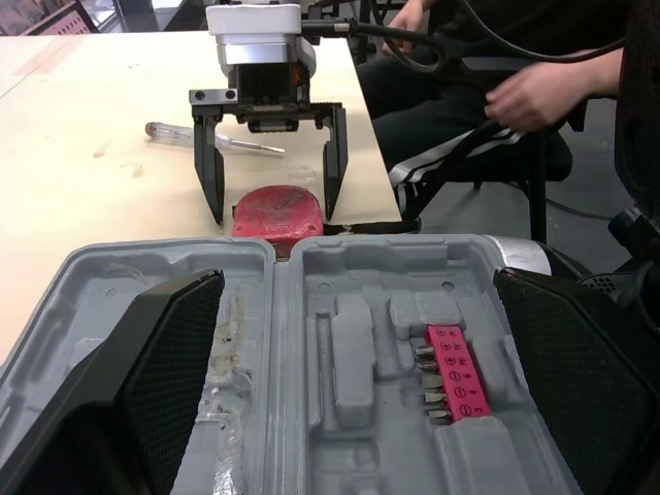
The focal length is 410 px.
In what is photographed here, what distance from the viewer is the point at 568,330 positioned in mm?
72

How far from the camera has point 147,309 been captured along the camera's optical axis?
0.070 m

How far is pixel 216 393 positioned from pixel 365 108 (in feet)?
1.102

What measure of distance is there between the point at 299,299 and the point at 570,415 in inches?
5.75

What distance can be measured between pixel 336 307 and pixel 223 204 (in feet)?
0.419

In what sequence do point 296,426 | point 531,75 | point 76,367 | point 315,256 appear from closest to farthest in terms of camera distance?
point 76,367 → point 296,426 → point 315,256 → point 531,75

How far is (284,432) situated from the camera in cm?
16.4

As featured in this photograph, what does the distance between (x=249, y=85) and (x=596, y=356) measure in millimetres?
239

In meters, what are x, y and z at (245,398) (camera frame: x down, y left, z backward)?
(0.068, 0.037, -0.183)

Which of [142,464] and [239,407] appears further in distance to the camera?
[239,407]

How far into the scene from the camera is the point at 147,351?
2.46 inches

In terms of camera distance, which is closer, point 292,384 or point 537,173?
point 292,384

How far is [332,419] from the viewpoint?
0.598 ft

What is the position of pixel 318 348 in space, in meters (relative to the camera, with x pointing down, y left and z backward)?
(0.050, 0.005, -0.203)

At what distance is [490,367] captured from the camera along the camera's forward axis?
0.620ft

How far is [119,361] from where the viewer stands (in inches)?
2.36

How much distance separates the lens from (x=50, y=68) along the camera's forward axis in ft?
1.689

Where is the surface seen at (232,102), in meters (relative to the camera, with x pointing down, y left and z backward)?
(-0.093, 0.060, -0.257)

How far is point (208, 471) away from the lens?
167 mm

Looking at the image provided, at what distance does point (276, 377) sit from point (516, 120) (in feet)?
1.991

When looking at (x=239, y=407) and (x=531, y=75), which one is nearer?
(x=239, y=407)

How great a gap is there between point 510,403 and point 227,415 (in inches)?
5.05

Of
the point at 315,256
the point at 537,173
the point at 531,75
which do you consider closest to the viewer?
the point at 315,256
